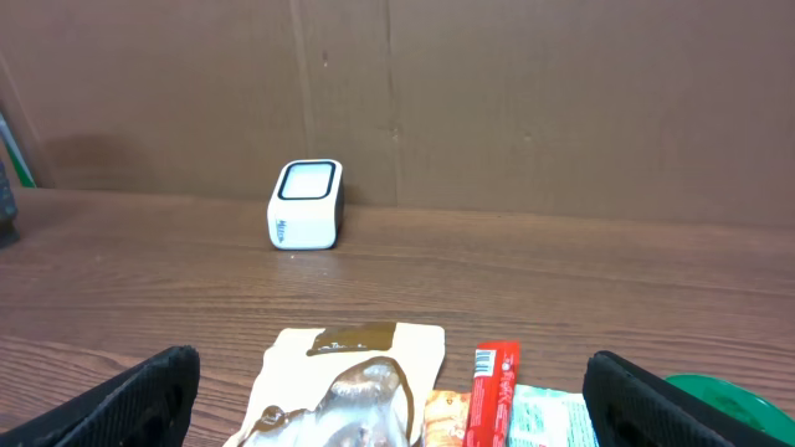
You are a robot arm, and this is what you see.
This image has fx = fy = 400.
how much do we shift the wrist sideways to center the fingers on the red packet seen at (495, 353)
Answer in cm.
=> 7.4 cm right
how far forward must the claw go to be level with the red packet
Answer in cm.
=> 16.0 cm
